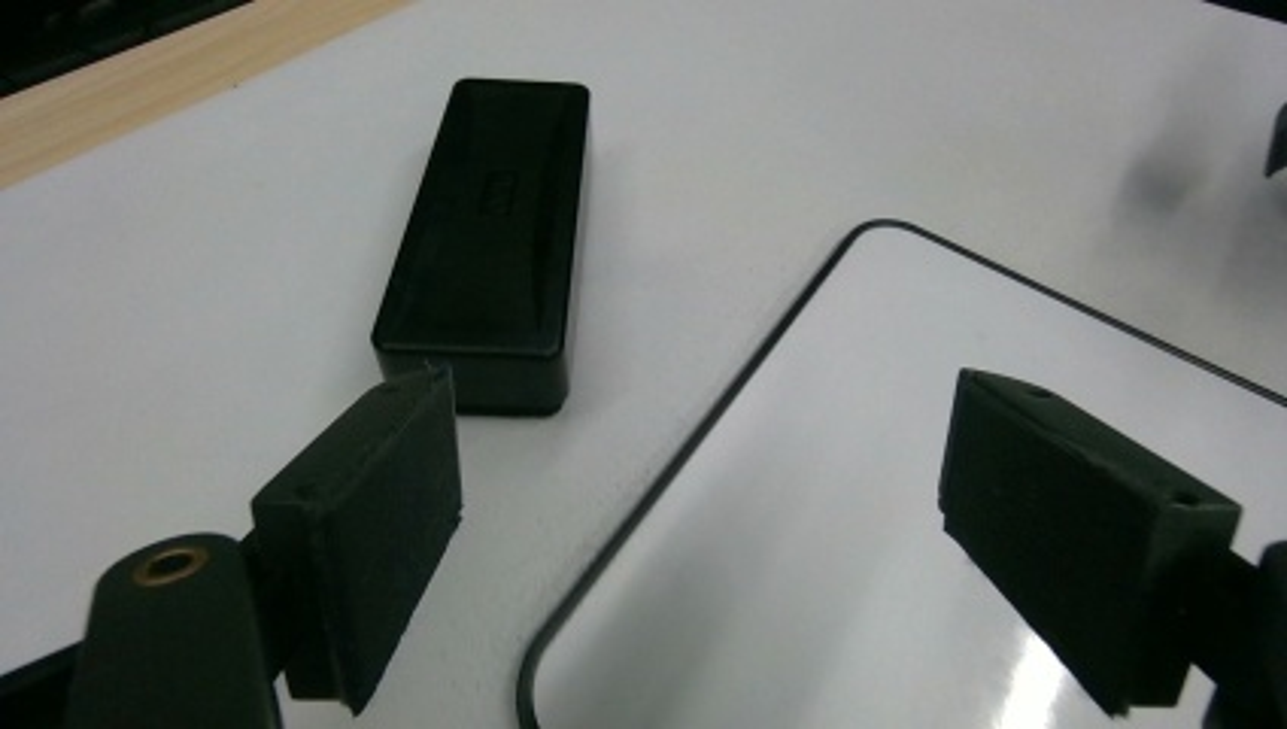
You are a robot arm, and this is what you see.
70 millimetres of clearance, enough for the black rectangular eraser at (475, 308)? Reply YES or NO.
YES

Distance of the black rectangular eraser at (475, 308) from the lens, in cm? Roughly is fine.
18

